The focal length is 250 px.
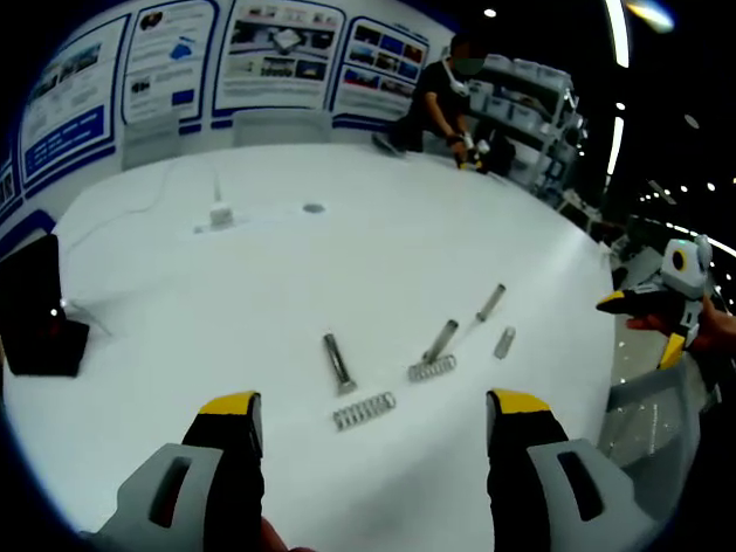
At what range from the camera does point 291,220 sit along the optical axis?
0.394 metres

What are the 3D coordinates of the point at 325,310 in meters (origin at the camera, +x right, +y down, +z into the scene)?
(-0.046, 0.037, 0.265)

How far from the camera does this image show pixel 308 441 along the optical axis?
0.157 metres

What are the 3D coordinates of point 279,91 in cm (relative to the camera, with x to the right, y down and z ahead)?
(-70.0, -145.0, 146.7)

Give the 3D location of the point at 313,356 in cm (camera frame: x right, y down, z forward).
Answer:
(-5.1, 7.4, 21.9)

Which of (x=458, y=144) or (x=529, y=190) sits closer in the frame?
(x=458, y=144)

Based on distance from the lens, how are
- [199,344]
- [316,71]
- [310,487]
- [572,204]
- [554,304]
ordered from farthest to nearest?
[572,204] > [316,71] > [554,304] > [199,344] > [310,487]

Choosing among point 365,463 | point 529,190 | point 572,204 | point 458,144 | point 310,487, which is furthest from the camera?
point 572,204

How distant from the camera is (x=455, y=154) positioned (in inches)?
43.23

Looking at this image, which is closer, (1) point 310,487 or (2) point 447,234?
(1) point 310,487

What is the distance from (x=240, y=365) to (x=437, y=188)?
2.385ft

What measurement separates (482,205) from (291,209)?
2.013ft

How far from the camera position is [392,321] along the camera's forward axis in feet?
0.900

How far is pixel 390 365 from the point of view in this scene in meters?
0.229

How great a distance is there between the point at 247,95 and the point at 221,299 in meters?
1.931

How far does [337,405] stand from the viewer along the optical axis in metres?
0.187

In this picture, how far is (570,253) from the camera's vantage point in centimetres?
67.4

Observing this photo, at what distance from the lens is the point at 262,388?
181mm

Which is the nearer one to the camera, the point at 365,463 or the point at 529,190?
the point at 365,463

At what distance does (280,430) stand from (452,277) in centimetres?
31.0

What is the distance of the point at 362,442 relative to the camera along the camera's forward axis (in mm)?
166

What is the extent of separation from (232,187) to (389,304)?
424 millimetres

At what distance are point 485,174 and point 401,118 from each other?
120.2 centimetres
